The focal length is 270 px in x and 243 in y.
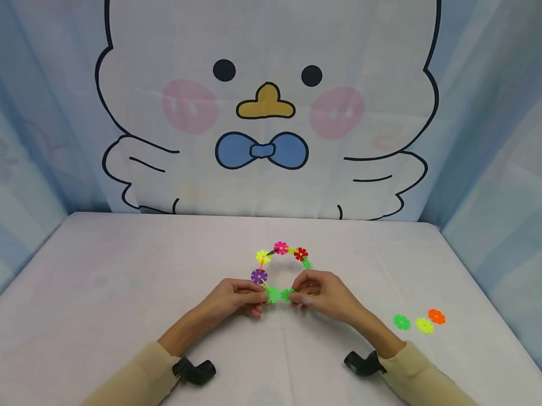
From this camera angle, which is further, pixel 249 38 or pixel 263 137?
pixel 263 137

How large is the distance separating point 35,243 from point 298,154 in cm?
62.0

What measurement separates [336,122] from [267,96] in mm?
157

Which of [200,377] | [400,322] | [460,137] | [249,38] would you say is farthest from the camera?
[460,137]

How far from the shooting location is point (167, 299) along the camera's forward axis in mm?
521

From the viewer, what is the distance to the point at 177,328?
43.6 centimetres

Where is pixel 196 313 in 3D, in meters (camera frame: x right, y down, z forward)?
(-0.126, 0.204, 0.455)

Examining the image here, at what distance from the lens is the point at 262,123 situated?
23.56 inches

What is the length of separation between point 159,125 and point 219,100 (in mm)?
146

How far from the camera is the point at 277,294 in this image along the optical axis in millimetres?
519

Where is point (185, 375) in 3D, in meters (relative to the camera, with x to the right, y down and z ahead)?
(-0.130, 0.288, 0.411)

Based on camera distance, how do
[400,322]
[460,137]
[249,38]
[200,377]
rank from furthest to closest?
[460,137], [400,322], [249,38], [200,377]

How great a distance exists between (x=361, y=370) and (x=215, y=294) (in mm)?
278

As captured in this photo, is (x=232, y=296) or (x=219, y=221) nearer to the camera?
(x=232, y=296)

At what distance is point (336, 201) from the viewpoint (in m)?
0.74

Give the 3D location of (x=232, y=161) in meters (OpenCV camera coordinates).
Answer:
(-0.091, -0.108, 0.648)

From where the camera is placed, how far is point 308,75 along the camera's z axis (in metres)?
0.53

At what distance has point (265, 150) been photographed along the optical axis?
64.4 cm

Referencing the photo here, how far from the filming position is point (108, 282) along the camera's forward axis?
545 mm

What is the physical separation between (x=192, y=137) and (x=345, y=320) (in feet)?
1.64

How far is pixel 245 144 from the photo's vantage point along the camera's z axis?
627 mm

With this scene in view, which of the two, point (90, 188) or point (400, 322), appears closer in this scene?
point (400, 322)

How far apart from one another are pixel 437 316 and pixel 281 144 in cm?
51.7
